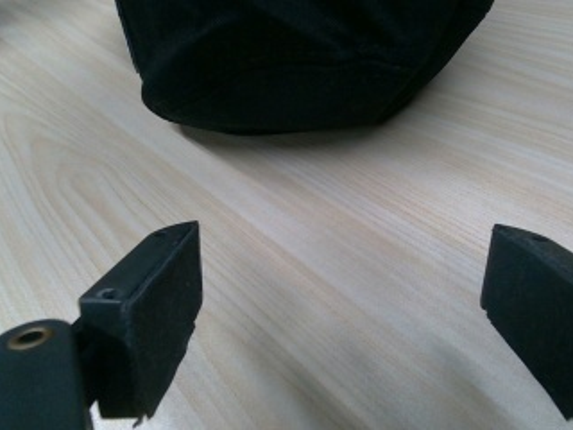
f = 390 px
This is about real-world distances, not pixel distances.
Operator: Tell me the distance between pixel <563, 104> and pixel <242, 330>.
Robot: The Euclidean distance from pixel <563, 104> to pixel <242, 330> measures 17.3 centimetres.
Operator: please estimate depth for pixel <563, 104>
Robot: The photo places pixel <563, 104> at a depth of 17.2 centimetres.
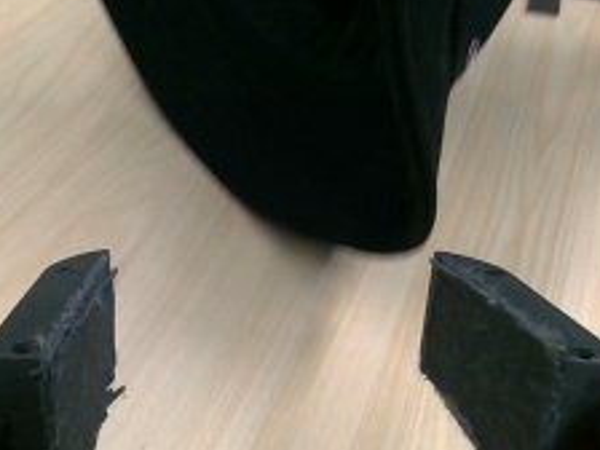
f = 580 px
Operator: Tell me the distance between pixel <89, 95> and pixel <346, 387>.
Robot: The Euclidean distance from pixel <89, 95> to pixel <346, 387> measures 23.6 centimetres.
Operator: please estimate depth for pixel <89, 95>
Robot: The photo places pixel <89, 95> at a depth of 34.2 centimetres.
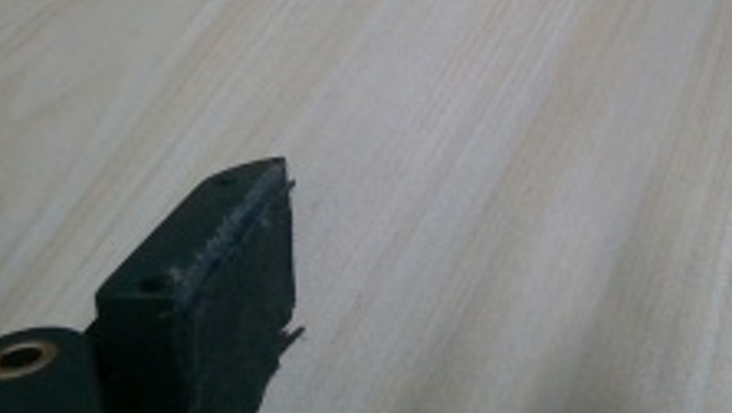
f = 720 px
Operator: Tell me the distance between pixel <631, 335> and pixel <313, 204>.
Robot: The Euclidean distance from pixel <631, 335> to pixel <313, 204> measures 7.3 centimetres.
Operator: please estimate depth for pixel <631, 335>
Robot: The photo places pixel <631, 335> at a depth of 13.6 centimetres.
